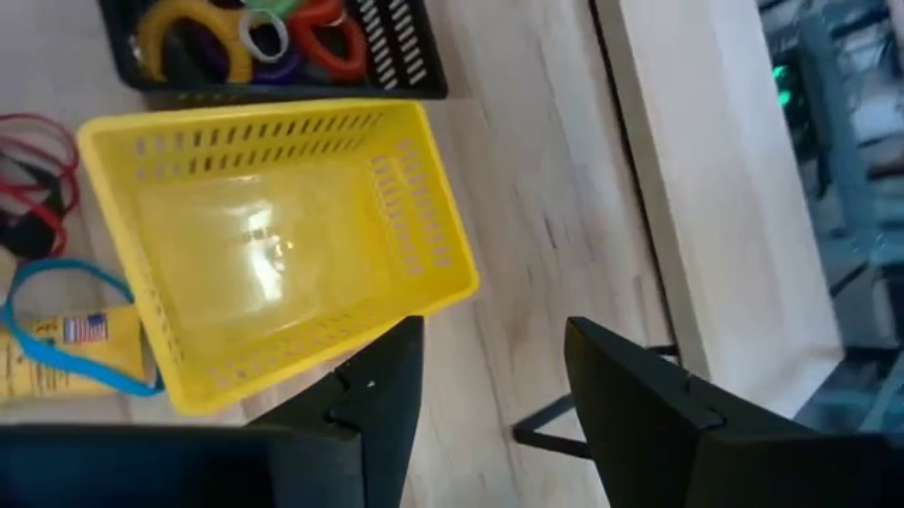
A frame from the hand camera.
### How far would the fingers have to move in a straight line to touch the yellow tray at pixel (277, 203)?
18.4 cm

